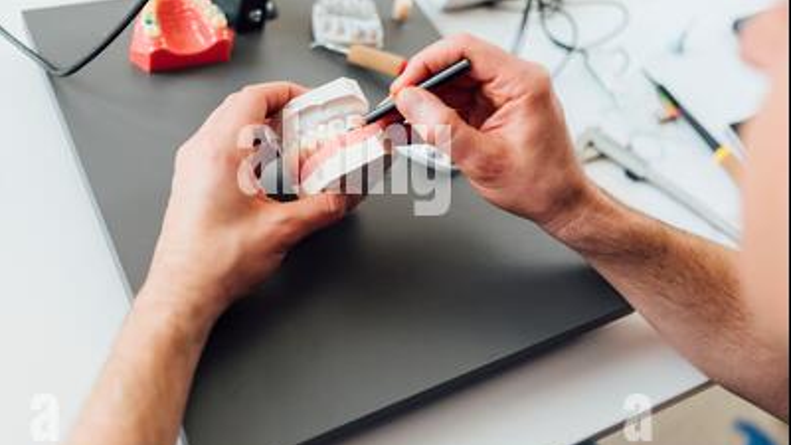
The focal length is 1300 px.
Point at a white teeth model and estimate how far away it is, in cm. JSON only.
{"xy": [333, 141], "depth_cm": 82.6}
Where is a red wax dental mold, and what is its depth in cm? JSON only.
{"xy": [180, 32], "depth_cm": 96.1}
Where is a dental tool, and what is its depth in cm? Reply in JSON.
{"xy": [422, 86], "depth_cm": 85.5}
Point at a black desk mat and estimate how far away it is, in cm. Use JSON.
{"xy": [341, 279], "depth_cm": 84.4}
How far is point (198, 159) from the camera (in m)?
0.81
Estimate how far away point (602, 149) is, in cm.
99.8
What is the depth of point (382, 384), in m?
0.80
